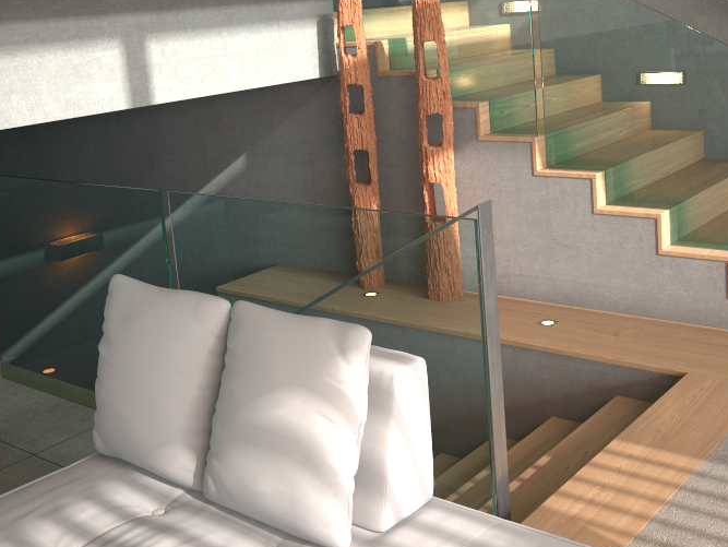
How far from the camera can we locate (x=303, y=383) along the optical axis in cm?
225

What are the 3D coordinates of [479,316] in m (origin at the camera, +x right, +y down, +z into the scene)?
(0.33, 0.12, 2.74)

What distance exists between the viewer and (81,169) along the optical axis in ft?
24.3

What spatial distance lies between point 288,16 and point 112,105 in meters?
1.24

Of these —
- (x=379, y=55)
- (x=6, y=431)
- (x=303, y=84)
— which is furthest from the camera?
(x=303, y=84)

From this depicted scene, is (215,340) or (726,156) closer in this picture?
(215,340)

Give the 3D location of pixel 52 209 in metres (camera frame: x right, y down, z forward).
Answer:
(-1.29, -0.27, 4.02)

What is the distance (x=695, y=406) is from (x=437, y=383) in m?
1.31

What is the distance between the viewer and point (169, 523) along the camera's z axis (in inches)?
95.2

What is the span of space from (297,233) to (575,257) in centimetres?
213

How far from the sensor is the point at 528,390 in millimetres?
4553

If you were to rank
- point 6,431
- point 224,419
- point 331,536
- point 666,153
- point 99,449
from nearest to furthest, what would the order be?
point 331,536 → point 224,419 → point 99,449 → point 6,431 → point 666,153

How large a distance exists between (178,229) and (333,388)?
1489 mm

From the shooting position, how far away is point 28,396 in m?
4.38

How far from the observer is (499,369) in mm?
3043

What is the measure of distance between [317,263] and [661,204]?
215cm

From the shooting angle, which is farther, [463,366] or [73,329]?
[73,329]

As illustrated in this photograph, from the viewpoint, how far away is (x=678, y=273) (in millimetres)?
4506

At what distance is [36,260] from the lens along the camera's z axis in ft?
13.8

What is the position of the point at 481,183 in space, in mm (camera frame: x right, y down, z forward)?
(623, -472, 5069)

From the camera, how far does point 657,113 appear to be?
444 cm

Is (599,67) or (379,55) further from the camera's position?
(379,55)

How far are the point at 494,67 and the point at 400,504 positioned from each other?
3097 millimetres
